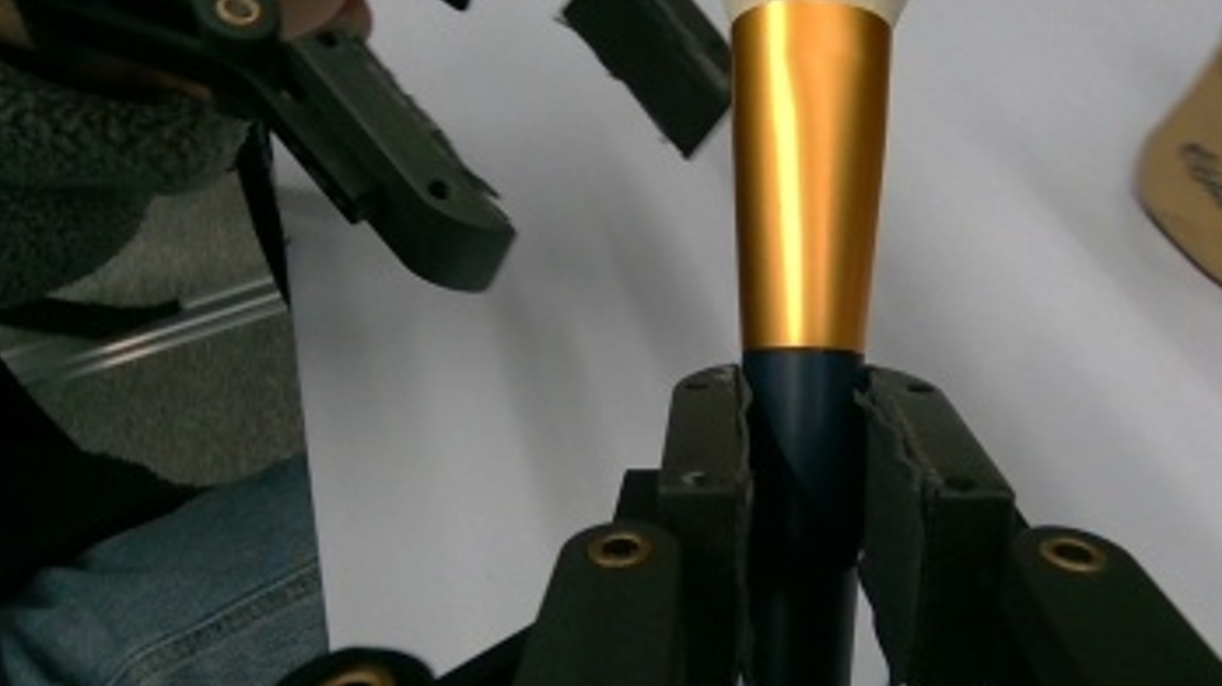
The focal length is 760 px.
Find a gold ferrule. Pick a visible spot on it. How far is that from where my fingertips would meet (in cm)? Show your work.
Where the fingertips would meet: pixel (783, 429), depth ≈ 11.2 cm
Gold ferrule: pixel (810, 43), depth ≈ 8.5 cm
Forward = object depth − fingertip depth = 8.5 − 11.2 = -2.7 cm
Right of the fingertips ≈ 0.1 cm
Down from the fingertips ≈ -4.5 cm
Total distance = √(forward² + right² + down²) = √((-2.7)² + 0.1² + (-4.5)²) = 5.2 cm
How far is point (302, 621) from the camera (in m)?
0.303
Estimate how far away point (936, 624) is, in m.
0.071
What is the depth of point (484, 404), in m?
0.246
